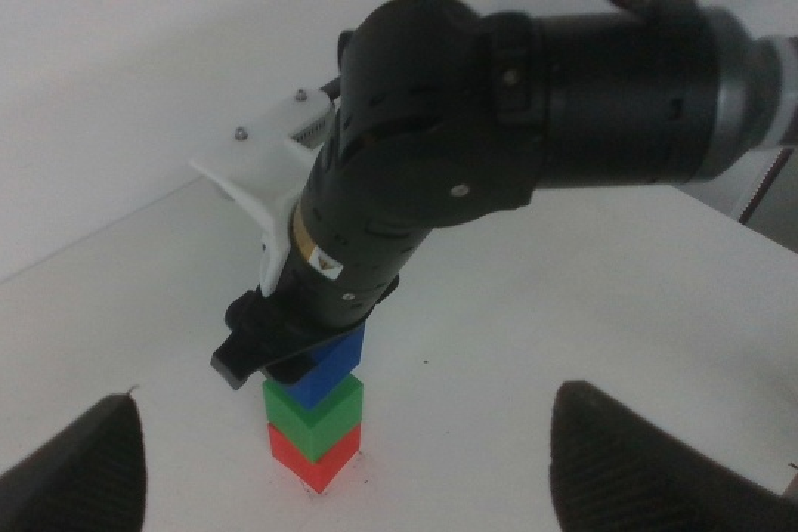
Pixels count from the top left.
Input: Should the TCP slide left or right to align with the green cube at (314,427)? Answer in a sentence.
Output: In the photo, the green cube at (314,427) is found to the left of the gripper.
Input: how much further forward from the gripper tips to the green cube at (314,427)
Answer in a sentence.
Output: The approach-axis offset between the TCP and the green cube at (314,427) is 0.277 m.
